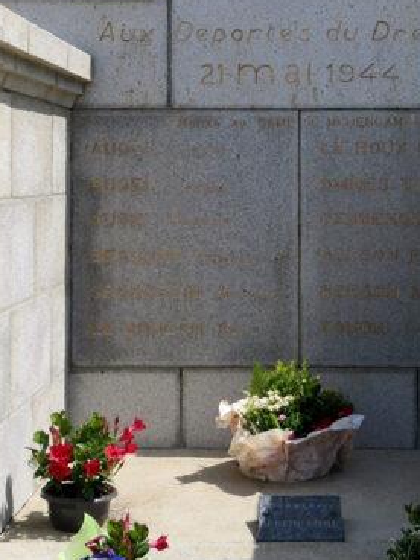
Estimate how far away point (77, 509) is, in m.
4.707
